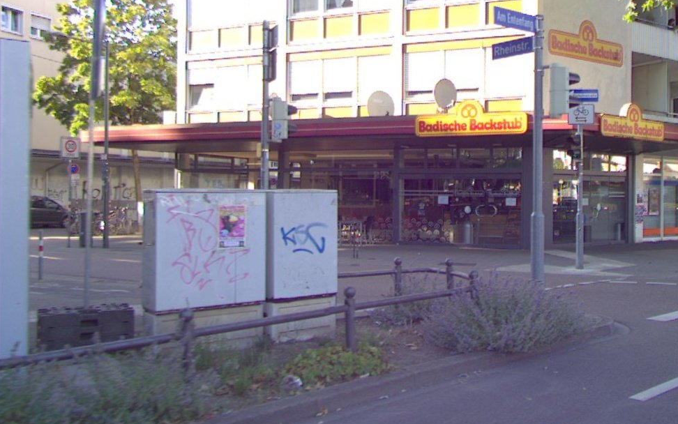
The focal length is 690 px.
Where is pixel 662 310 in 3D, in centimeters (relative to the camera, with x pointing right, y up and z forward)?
(418, -122, 881)

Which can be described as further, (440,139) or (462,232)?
(462,232)

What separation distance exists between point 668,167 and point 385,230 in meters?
11.3

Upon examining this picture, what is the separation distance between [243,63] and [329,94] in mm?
4031

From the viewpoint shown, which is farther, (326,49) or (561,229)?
(326,49)

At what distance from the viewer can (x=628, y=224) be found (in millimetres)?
22174

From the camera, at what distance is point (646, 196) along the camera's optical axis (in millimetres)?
22405

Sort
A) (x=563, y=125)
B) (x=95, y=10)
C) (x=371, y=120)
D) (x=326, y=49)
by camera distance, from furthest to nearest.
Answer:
(x=326, y=49)
(x=371, y=120)
(x=563, y=125)
(x=95, y=10)

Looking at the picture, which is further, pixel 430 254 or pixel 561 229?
pixel 561 229

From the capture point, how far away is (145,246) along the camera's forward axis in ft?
21.6

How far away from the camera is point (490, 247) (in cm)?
1909

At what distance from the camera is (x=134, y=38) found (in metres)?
28.2

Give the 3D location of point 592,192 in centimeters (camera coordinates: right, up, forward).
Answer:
(779, 59, 2089)

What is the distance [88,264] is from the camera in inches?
254

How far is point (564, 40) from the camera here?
19.8 m

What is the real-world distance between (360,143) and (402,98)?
72.5 inches

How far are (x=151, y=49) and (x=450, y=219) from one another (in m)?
17.8

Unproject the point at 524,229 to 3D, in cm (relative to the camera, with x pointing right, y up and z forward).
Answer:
(528, -48, 1950)

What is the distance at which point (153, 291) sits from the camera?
21.1 feet

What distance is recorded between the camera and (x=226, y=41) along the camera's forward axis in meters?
23.8

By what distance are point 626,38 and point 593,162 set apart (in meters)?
4.13

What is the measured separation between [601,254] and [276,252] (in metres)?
12.5

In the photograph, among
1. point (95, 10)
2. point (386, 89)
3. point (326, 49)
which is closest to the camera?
point (95, 10)
